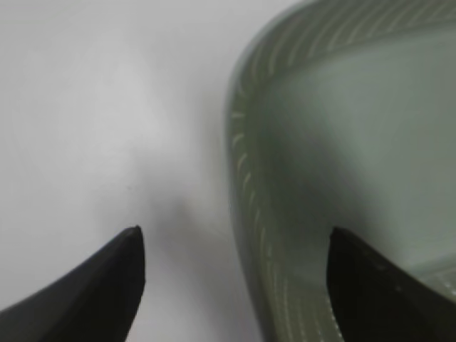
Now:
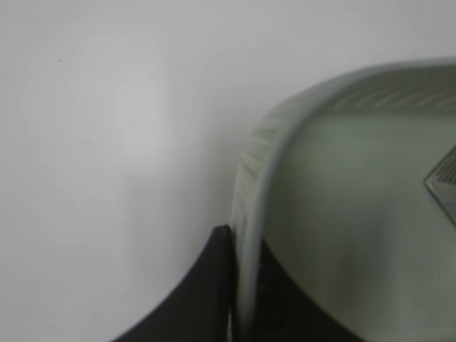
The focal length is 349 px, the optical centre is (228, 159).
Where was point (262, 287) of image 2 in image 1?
on the gripper
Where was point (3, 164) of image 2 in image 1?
out of view
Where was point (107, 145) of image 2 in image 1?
[73, 203]
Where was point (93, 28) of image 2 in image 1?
[20, 62]
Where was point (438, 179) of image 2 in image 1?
out of view
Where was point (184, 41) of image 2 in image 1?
[139, 52]
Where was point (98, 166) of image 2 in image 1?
[68, 231]
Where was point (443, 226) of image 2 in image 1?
out of view
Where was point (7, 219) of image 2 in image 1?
out of view
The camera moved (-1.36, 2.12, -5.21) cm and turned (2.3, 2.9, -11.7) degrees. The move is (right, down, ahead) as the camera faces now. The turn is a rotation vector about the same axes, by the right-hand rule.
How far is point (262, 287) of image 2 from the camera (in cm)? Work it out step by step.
In image 1: it moves with the camera, so can't triangulate
Depth ≈ 8.1 cm
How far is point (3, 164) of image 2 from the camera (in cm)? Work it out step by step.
In image 1: out of view, so can't triangulate
Depth ≈ 21.7 cm
